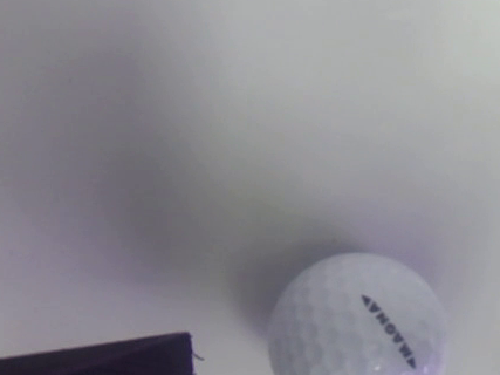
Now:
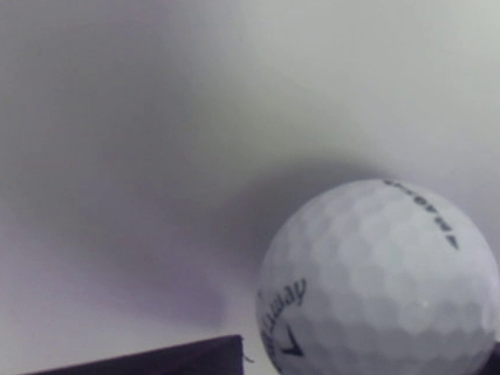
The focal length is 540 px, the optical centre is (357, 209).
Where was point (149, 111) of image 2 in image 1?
[162, 135]
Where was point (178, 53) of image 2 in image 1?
[185, 87]
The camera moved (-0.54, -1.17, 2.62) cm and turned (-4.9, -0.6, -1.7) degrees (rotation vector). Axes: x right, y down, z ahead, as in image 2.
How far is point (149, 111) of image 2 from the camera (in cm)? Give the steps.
In image 1: (162, 135)
Lens distortion: too large to triangulate
Estimated depth ≈ 10.4 cm
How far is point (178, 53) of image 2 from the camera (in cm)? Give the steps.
In image 1: (185, 87)
Lens distortion: too large to triangulate
Estimated depth ≈ 9.8 cm
